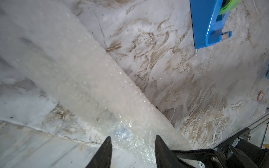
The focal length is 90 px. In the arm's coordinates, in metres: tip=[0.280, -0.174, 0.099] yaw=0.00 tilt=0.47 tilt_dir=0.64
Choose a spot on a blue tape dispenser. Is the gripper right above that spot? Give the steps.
Blue tape dispenser: pixel (208, 24)
Spot straight below the gripper: (124, 124)
Error right in the picture ≈ 0.174 m
Error up in the picture ≈ 0.141 m
Picture right, in the arm's axes = (cos(yaw), sin(yaw)) = (cos(0.00), sin(0.00)) = (1.000, 0.000)
Picture up, in the arm's axes = (-sin(yaw), cos(yaw)) = (0.000, 1.000)
Move = error right × picture right + error up × picture up = 0.174 × (1.000, 0.000) + 0.141 × (0.000, 1.000) = (0.174, 0.141) m
Target = tip + move = (0.280, -0.174) + (0.174, 0.141) = (0.454, -0.033) m
Length of the move = √(0.174² + 0.141²) = 0.224 m
Lined up (within 0.02 m)? 0.224 ≥ 0.02, so no
